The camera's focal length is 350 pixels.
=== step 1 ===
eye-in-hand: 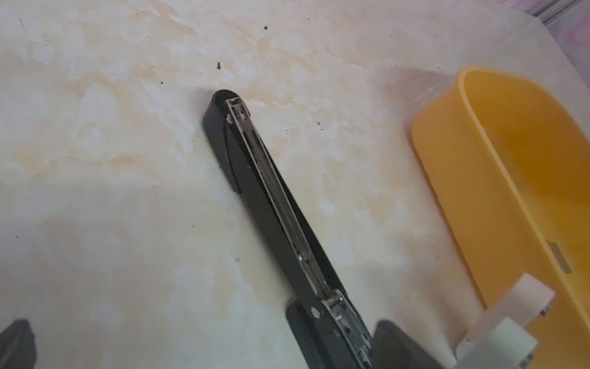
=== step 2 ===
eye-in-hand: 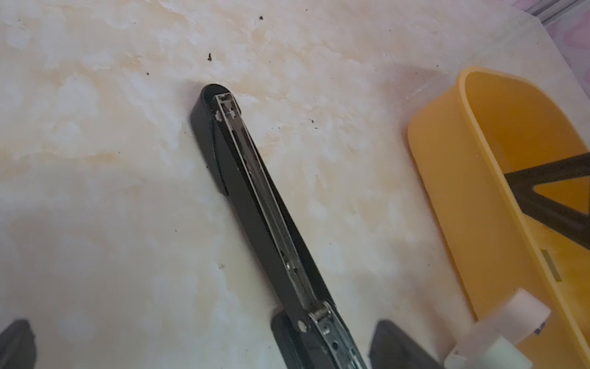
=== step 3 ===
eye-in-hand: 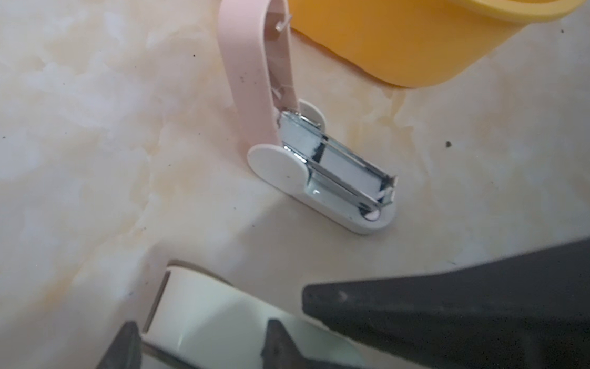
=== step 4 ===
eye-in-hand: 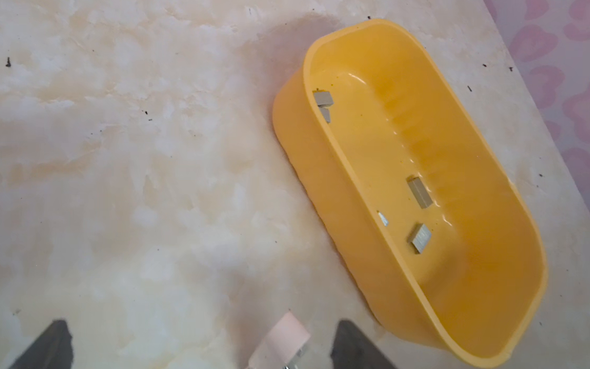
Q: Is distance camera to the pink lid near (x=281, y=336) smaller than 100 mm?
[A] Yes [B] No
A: B
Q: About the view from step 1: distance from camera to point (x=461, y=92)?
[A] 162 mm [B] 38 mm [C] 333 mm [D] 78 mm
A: C
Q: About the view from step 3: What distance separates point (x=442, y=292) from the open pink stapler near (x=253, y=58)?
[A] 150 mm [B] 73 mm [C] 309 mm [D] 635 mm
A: B
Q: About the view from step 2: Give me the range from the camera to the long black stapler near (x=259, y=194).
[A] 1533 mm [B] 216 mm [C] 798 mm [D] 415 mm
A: B
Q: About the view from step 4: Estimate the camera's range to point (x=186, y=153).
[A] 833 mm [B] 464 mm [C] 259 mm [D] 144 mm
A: C
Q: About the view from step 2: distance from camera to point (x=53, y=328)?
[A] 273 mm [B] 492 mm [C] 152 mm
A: C
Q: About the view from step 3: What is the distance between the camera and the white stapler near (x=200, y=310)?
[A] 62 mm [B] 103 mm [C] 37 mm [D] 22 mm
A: B
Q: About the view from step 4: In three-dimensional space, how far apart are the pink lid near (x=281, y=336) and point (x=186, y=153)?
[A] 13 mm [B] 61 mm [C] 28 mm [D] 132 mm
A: D
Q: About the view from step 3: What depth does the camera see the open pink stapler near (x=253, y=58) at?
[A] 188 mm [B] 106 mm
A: B
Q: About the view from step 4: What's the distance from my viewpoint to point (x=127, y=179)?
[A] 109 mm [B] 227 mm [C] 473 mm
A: B
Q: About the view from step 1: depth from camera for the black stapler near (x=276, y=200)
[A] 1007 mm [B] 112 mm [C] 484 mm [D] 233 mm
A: D
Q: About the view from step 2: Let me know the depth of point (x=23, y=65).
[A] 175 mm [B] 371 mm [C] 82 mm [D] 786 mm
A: A
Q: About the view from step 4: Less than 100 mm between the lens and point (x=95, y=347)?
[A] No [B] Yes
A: A
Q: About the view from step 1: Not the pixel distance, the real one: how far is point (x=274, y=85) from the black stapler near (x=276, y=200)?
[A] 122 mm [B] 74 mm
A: A
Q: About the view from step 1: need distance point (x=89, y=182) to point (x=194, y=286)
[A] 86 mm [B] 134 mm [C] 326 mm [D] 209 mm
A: A
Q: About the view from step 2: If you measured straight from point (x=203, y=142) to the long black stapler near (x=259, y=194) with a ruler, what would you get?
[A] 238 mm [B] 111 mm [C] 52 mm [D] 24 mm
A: C
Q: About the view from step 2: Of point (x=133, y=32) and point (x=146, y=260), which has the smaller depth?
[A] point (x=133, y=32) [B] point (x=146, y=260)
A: B
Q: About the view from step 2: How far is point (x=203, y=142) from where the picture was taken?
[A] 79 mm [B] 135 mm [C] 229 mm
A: C
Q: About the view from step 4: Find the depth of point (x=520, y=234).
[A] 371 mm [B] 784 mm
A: A
